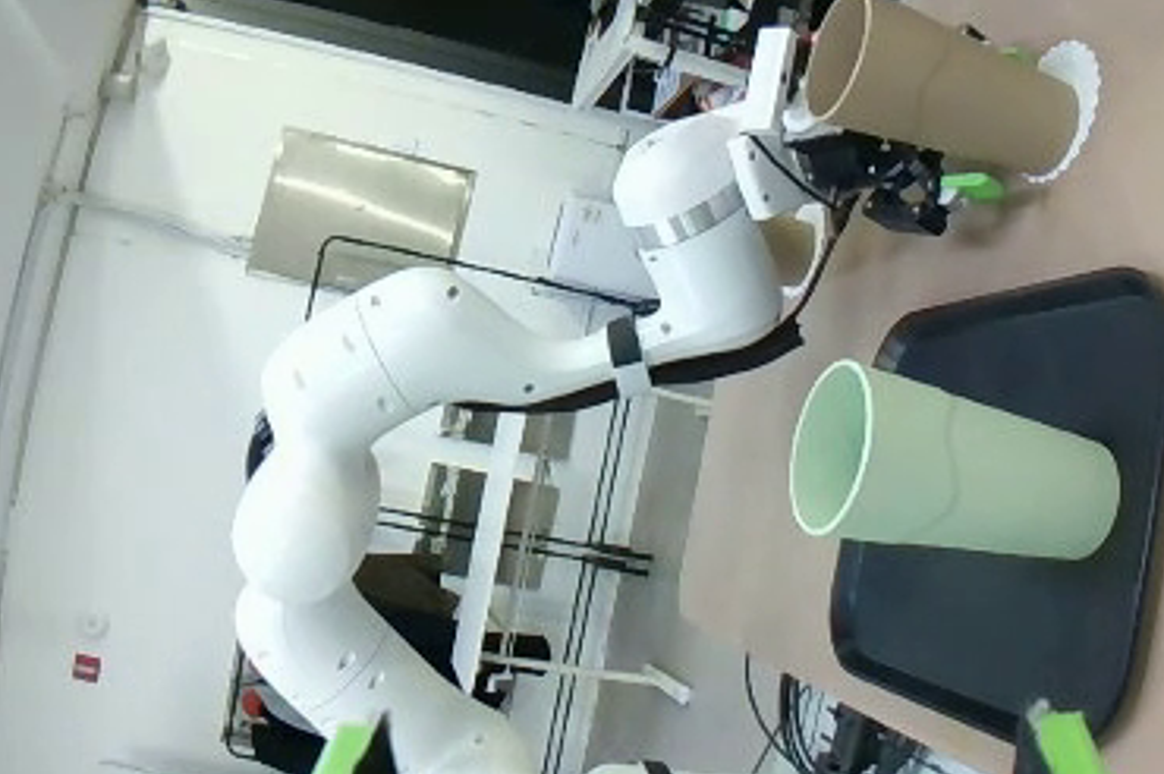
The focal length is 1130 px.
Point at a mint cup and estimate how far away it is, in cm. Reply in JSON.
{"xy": [901, 464], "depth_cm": 51.0}
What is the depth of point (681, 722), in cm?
352.6
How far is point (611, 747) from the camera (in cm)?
409.9
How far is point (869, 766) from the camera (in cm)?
100.6
